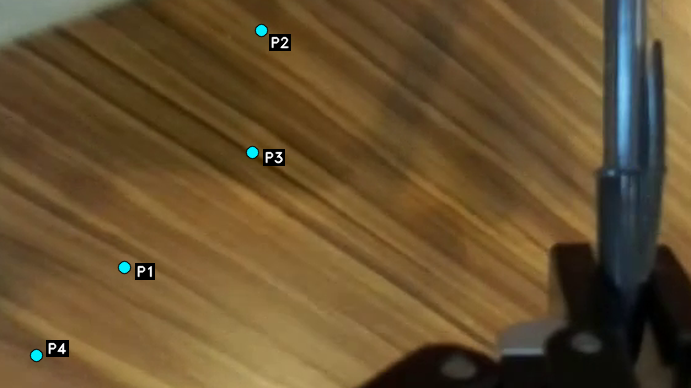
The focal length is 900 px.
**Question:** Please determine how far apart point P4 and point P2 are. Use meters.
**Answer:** 0.077m

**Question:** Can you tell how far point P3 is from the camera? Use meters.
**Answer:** About 0.183m from the camera.

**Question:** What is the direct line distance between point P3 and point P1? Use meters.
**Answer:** They're about 0.033m apart.

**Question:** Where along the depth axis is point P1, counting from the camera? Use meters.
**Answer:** 0.183m from the camera.

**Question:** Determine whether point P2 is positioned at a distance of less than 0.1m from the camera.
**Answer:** No

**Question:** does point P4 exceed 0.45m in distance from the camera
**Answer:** No

